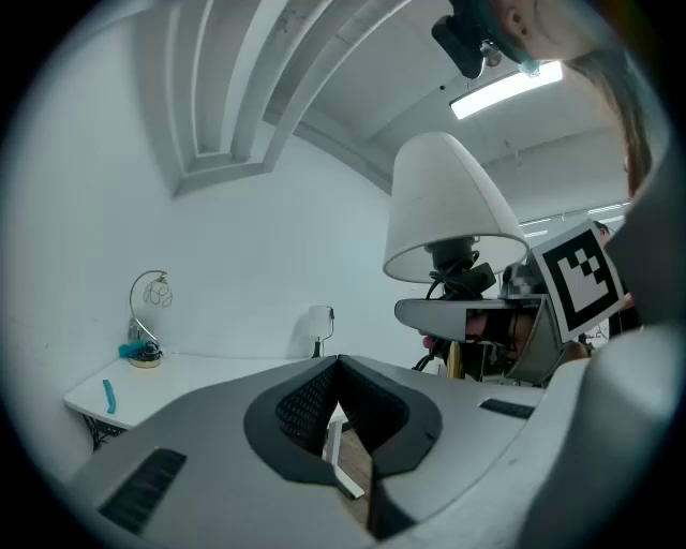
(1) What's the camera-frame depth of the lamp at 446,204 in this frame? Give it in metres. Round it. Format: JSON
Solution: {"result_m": 0.1}
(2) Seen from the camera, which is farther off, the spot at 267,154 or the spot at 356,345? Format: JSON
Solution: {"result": "spot at 356,345"}
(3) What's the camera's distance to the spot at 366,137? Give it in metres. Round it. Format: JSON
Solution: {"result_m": 1.9}
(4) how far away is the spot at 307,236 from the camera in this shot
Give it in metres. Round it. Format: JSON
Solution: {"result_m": 1.1}
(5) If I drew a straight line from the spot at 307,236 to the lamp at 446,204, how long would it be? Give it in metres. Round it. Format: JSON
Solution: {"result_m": 1.1}
